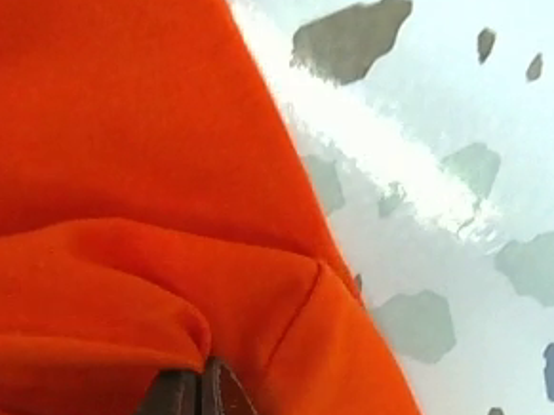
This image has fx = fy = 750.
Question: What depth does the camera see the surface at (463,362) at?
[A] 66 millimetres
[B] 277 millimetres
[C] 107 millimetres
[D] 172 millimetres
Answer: D

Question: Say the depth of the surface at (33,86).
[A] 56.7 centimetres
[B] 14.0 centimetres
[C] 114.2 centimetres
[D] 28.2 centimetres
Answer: B

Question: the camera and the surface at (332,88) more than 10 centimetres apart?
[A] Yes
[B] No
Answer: A

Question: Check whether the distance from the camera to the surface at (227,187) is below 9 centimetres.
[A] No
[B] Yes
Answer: A

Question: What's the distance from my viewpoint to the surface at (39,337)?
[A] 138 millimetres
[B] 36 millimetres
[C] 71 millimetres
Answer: A

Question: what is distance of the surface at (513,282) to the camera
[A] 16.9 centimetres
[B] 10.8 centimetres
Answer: A

